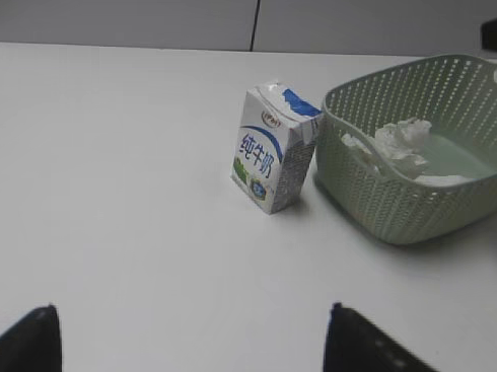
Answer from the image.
1. How much is the width of the carton? I need it in inches.
2.7 inches
2. I'm curious how long the carton is. I need it in inches.
4.5 inches
3. I'd like the distance from the camera to the carton. I need it in inches.
16.5 inches
4. Can you measure the basket at [409, 157] to the carton at [274, 147]? I need it in inches.
5.5 inches
